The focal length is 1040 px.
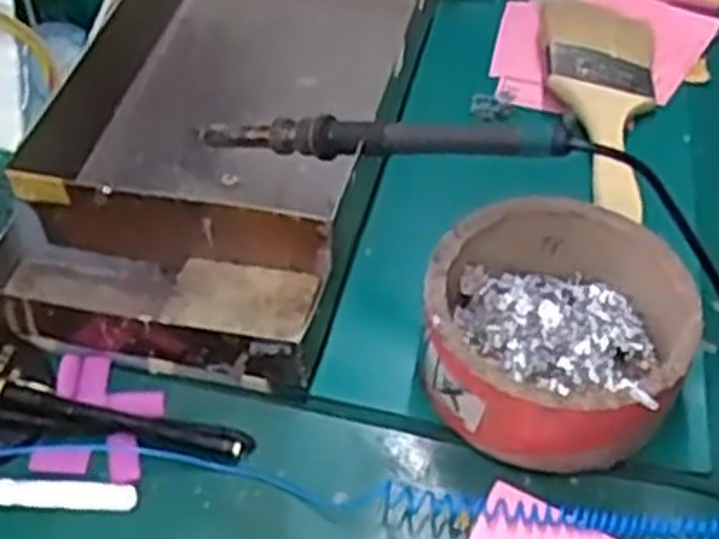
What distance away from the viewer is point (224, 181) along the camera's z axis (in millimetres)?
570

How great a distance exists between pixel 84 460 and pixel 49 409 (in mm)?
29

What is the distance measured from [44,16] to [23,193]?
0.516 ft

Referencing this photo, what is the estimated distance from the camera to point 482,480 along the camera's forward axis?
18.62 inches

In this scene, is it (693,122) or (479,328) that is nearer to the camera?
(479,328)

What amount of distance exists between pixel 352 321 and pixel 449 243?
0.074 meters

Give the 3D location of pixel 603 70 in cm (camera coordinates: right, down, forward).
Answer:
(14.8, -12.1, 62.7)

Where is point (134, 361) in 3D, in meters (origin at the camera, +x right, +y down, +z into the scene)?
(-0.106, 0.043, 0.495)

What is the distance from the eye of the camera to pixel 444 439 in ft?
1.583

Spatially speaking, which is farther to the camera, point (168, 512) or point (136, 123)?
point (136, 123)

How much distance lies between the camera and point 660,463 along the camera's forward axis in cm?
47.1

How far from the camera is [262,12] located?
65.4cm

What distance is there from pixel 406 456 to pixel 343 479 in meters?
0.031

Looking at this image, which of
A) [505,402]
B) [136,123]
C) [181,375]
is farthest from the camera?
[136,123]

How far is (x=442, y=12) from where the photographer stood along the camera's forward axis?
70.0cm

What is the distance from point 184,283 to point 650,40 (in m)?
0.348

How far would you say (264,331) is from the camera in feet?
1.532

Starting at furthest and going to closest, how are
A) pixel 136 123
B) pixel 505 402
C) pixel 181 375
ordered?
pixel 136 123, pixel 181 375, pixel 505 402

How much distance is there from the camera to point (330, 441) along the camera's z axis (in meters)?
0.478

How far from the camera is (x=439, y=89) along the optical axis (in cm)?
63.6

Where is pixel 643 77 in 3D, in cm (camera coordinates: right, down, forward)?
(17.6, -11.9, 64.0)

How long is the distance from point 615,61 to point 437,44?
0.116m
